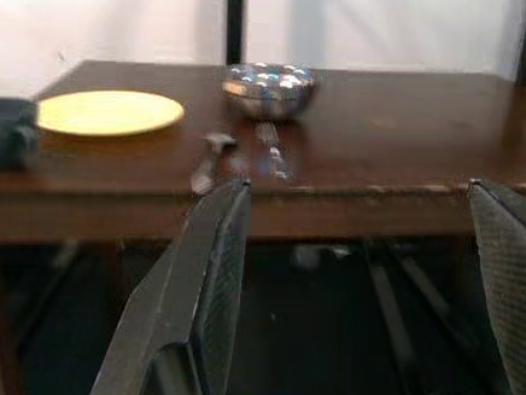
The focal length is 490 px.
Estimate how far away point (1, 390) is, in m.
0.546
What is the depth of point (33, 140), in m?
0.526
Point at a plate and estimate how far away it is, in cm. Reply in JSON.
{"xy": [60, 117], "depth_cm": 63.9}
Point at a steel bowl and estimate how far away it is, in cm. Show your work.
Location: (267, 91)
Opposite edges: (223, 88), (312, 95)
Size in pixels = √((312 − 223)² + (95 − 88)²) = 89 px
Real size ≈ 13.3 cm
Depth = focal length × real size ÷ size in pixels = 490 × 13.3 ÷ 89 = 73.2 cm
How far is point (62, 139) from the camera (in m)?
0.586
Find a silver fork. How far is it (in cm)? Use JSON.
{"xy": [264, 129], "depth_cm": 67.8}
